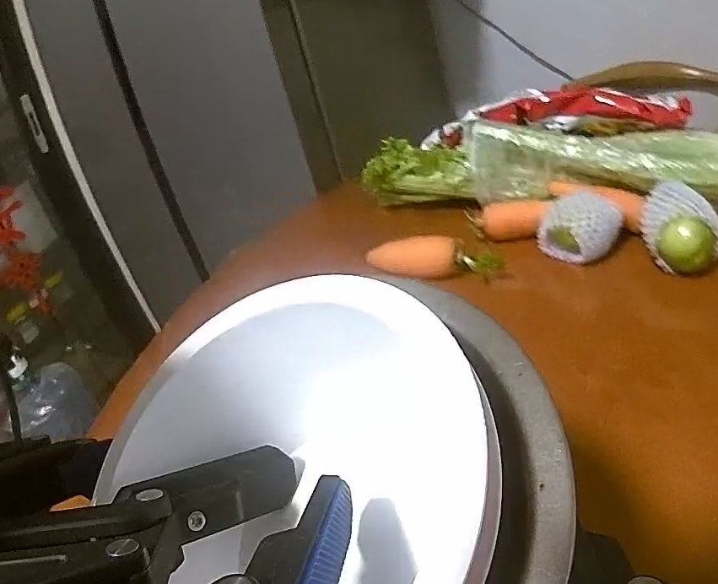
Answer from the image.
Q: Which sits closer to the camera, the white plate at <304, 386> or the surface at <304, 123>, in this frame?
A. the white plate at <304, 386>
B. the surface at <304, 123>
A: A
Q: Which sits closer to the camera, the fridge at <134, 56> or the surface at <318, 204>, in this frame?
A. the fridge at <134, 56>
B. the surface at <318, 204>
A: B
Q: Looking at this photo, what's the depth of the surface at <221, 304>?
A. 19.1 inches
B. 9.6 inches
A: A
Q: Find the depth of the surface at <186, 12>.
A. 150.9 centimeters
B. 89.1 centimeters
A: B
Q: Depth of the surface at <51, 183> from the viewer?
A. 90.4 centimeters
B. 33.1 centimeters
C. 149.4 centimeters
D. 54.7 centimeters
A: C
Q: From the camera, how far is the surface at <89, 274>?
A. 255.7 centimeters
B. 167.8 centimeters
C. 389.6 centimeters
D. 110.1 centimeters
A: B
